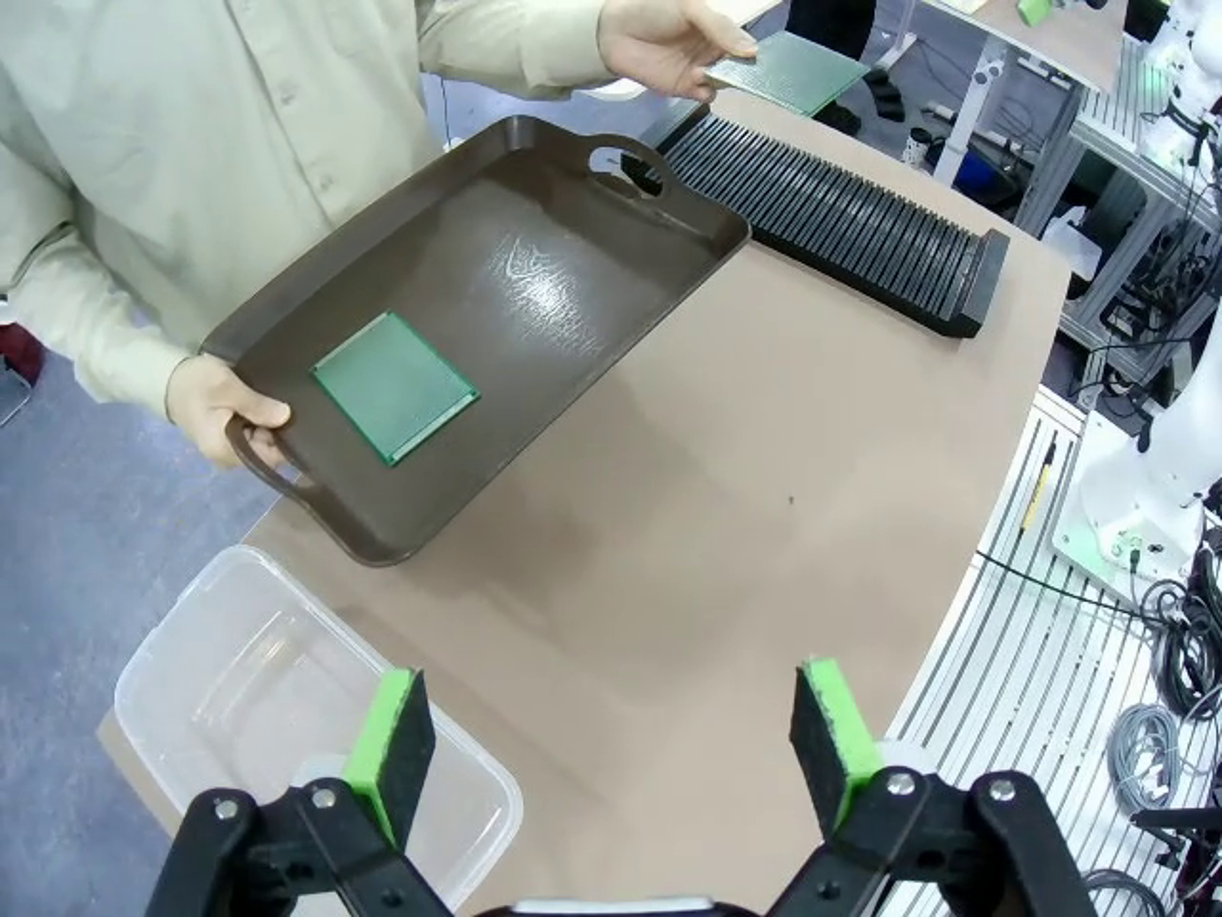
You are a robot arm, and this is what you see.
> Please report the distance between the lens and the tray seen at x=524, y=258. Roughly is fine.
About 567 mm.
> How wide should I open the fingers to get around the dotted green board seen at x=384, y=377? Roughly is fine.
About 84 mm.
> I want to know how far the dotted green board seen at x=384, y=377 is from the tray seen at x=524, y=258. Roughly is fine.
About 156 mm.
> How far is the dotted green board seen at x=384, y=377 from me, looking through this camera? Roughly is fine.
About 522 mm.
